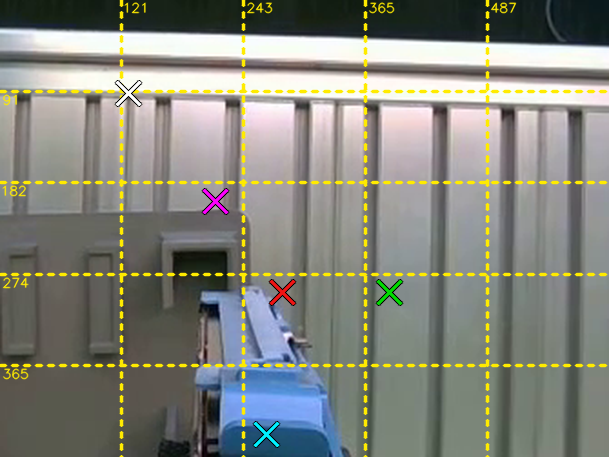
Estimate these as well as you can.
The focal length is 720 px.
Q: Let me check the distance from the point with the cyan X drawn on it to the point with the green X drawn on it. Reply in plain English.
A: It's about 314 mm.
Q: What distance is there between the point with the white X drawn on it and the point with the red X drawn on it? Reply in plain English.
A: 142 mm
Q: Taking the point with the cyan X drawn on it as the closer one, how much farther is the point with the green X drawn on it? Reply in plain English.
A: Around 310 mm, I think.
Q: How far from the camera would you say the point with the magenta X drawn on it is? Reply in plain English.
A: Its depth is about 405 mm.
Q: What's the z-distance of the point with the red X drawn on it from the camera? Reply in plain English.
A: 415 mm or so.
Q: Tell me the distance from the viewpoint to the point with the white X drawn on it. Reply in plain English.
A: Roughly 394 mm.
